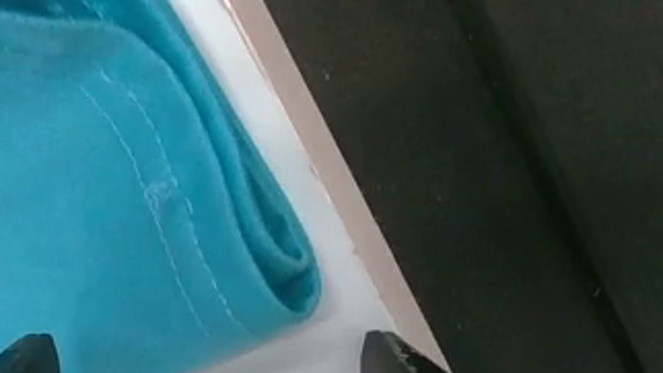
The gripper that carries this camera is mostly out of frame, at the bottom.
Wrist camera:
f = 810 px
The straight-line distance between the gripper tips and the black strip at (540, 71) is 75 millimeters.
